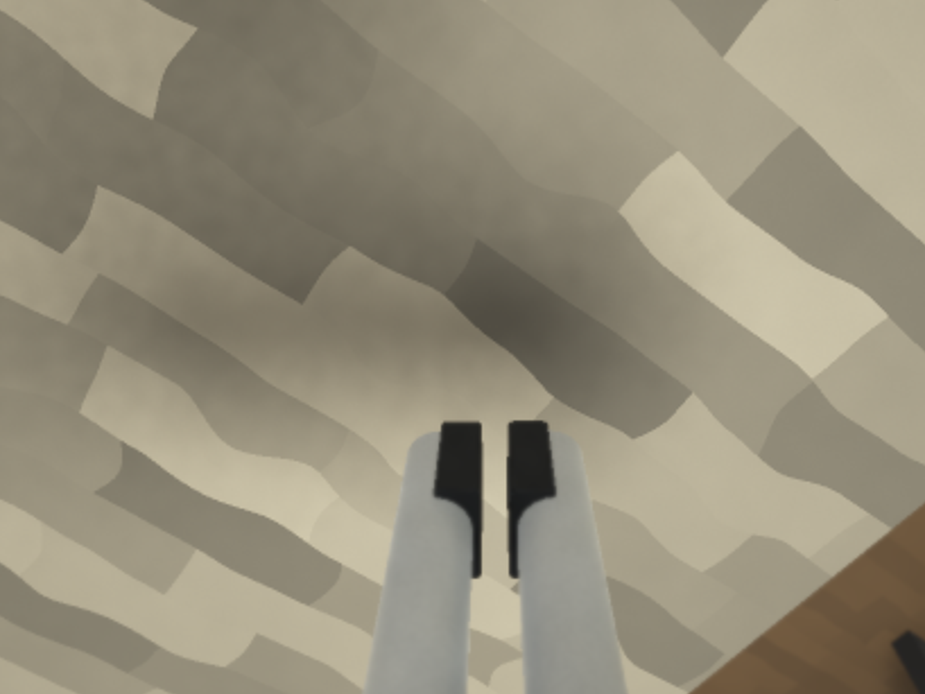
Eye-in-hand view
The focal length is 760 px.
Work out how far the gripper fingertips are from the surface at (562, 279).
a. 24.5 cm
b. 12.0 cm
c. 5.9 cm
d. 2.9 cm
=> c. 5.9 cm
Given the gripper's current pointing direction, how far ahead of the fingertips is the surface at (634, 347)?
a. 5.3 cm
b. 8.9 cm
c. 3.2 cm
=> a. 5.3 cm
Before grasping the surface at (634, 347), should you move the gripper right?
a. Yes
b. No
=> a. Yes
